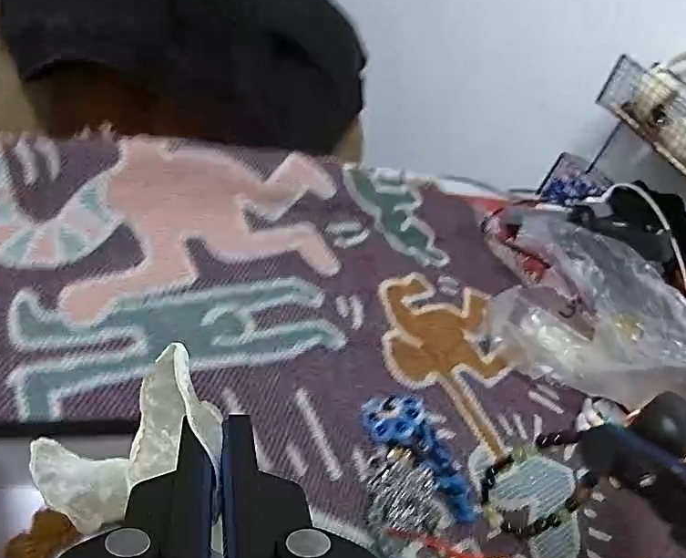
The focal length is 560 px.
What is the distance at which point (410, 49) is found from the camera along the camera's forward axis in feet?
4.039

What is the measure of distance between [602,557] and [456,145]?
957 mm

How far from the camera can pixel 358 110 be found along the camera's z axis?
0.702m

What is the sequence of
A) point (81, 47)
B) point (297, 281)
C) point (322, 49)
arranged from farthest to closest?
point (322, 49), point (81, 47), point (297, 281)

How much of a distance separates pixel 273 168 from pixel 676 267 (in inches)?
22.68

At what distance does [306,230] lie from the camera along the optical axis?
48.0 centimetres

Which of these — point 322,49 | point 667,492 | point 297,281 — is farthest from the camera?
point 322,49

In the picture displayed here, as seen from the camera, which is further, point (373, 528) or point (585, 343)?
point (585, 343)

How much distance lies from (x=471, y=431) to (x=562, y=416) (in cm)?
12.5

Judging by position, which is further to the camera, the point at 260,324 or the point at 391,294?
the point at 391,294

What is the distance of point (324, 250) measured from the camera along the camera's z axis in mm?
472

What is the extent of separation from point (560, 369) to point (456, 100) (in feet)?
2.816

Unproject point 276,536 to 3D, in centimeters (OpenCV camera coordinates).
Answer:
(-0.9, 4.1, 8.2)

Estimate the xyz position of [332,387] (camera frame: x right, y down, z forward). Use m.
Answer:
(-0.005, 0.069, 0.359)

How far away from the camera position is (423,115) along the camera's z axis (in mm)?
1233

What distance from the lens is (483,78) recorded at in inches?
43.64

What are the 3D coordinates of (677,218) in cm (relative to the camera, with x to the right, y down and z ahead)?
(53.3, -9.2, 76.5)

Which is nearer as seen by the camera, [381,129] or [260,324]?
[260,324]

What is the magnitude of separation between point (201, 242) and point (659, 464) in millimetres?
332

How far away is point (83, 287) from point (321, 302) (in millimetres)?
173

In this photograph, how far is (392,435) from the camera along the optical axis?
1.089 ft

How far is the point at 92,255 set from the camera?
34.1 cm

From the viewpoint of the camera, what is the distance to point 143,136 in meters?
0.610
